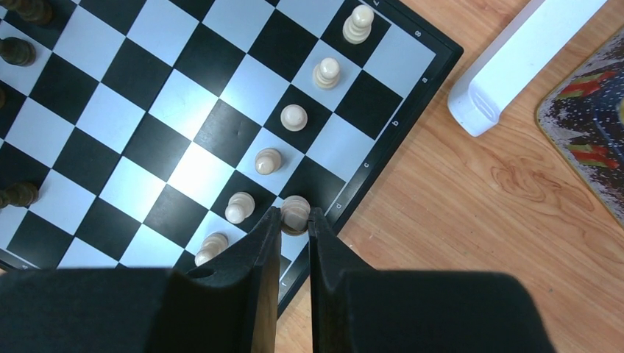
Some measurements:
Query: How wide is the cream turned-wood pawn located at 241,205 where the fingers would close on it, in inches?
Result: 0.6 inches
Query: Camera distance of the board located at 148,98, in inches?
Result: 7.5 inches
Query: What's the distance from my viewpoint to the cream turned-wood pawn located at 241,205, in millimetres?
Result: 187 millimetres
